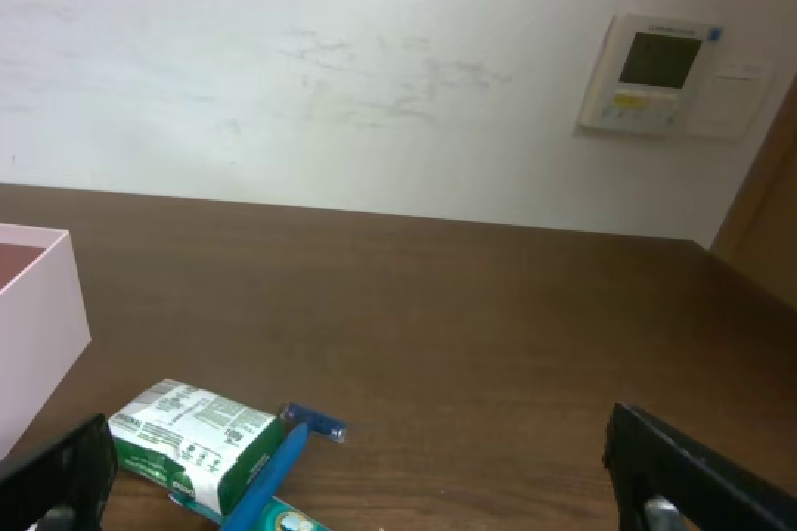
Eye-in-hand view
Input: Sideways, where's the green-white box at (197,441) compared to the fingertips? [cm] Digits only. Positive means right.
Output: -7.6
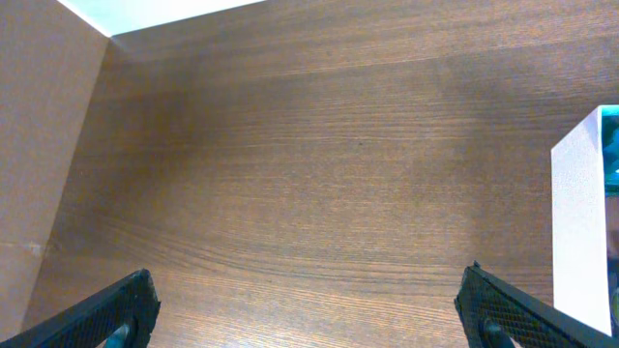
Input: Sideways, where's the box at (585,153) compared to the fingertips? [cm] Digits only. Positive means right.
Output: 20.7
